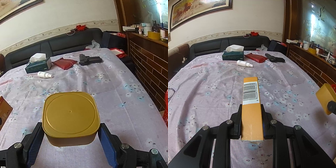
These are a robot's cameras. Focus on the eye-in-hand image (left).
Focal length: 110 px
* **gripper opening for the square gold plastic container at (71, 113):** 6.5 cm
* **the square gold plastic container at (71, 113) z-depth:** 11.9 cm
